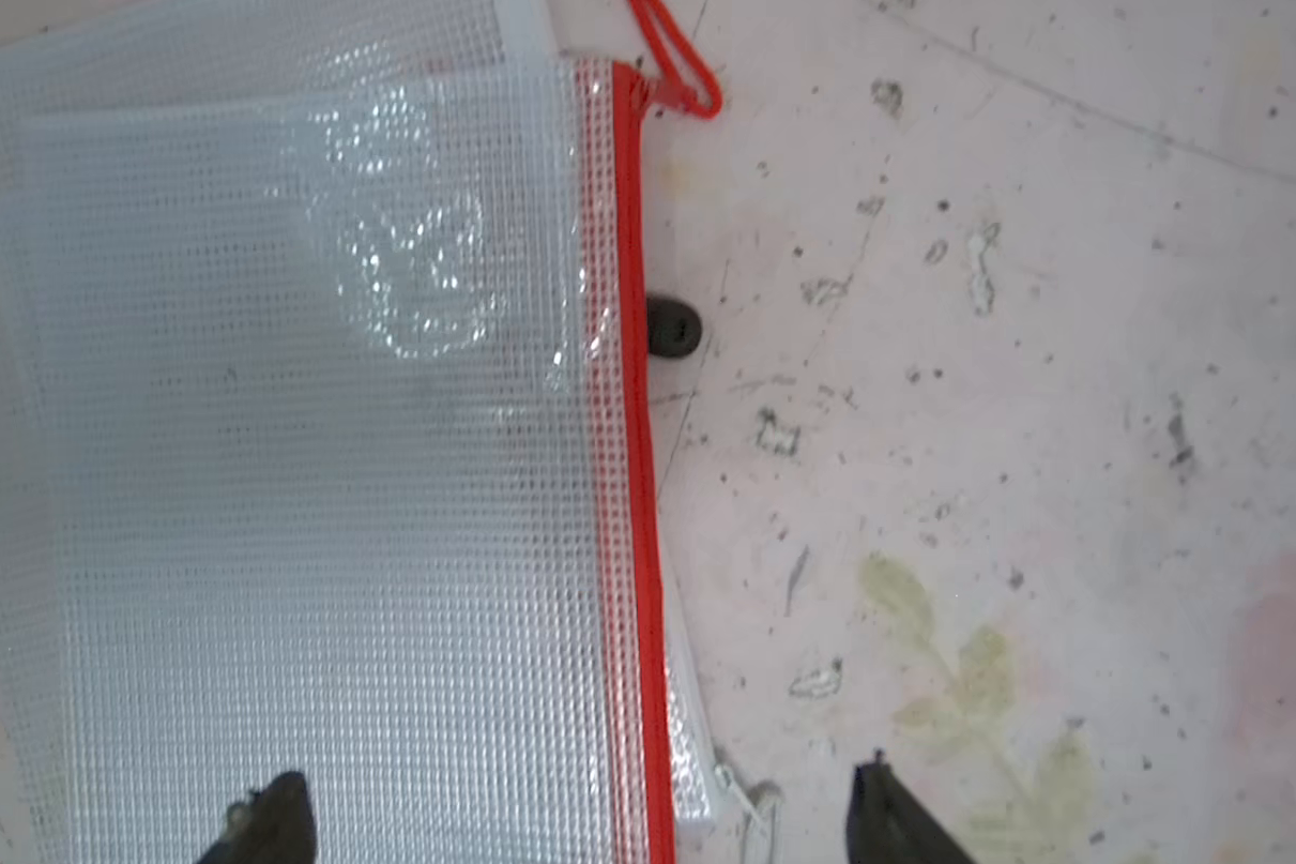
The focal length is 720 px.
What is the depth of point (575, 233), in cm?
19.0
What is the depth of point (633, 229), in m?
0.184
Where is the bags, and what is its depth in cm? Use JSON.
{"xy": [292, 443], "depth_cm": 19.6}
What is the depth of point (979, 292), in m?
0.183
